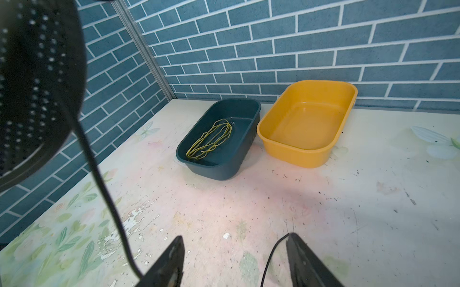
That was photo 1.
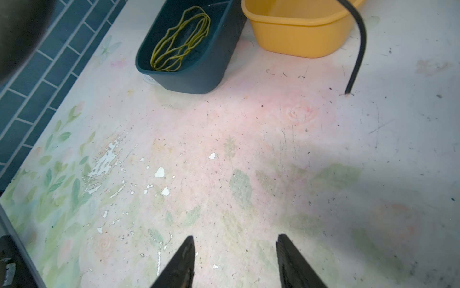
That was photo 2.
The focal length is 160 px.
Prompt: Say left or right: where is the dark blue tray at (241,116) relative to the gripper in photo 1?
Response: right

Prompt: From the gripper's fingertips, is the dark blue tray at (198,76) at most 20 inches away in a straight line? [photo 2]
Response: yes

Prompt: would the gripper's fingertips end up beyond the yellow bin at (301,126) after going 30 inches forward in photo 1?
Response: yes

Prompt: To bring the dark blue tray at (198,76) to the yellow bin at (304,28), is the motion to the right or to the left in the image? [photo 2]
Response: right

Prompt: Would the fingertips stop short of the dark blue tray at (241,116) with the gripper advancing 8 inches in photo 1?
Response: yes

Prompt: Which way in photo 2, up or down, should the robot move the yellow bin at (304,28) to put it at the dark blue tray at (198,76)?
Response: down

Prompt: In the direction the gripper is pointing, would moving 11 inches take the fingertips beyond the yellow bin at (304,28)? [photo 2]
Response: yes

